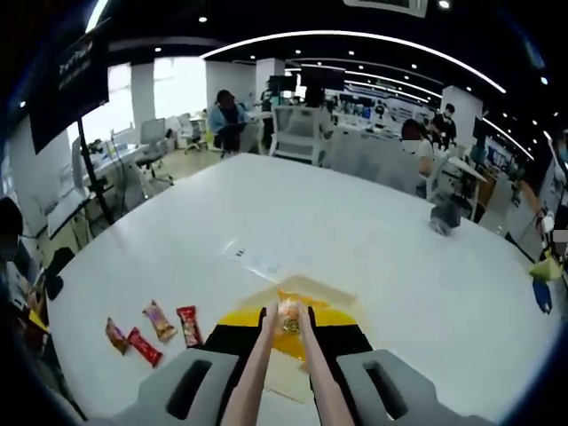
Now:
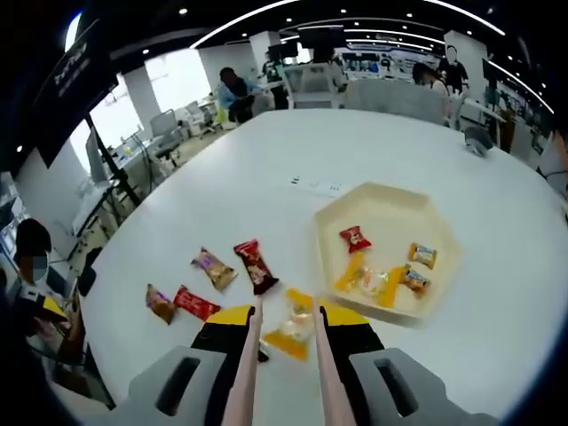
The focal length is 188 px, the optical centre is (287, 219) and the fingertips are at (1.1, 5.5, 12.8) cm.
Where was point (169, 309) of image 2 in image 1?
[123, 343]
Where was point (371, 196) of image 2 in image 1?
[300, 289]
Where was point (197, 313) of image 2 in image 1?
[144, 355]
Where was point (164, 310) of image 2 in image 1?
[120, 343]
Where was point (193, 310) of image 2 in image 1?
[142, 351]
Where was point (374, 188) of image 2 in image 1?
[304, 282]
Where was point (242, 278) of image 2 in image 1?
[180, 337]
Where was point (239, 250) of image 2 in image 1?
[180, 313]
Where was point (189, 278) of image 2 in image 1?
[140, 323]
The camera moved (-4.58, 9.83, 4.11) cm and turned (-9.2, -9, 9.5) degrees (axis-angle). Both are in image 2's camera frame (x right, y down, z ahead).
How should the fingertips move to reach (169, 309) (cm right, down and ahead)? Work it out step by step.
In image 1: (123, 343)
Lens distortion: too large to triangulate
Estimated depth ≈ 20.7 cm
Right of the camera ≈ -16.8 cm
Down from the camera ≈ 12.7 cm
From the fingertips = (right, down, depth) - fingertips = (-16.8, 12.7, 20.7) - (1.1, 5.5, 12.8) = (-17.9, 7.2, 7.9) cm
Between the fingers? no
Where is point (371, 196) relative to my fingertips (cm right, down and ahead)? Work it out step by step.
In image 1: (300, 289)
Lens distortion: too large to triangulate
Estimated depth ≈ 28.5 cm
Right of the camera ≈ 13.8 cm
Down from the camera ≈ -3.8 cm
From the fingertips = (right, down, depth) - fingertips = (13.8, -3.8, 28.5) - (1.1, 5.5, 12.8) = (12.7, -9.3, 15.7) cm
Between the fingers? no
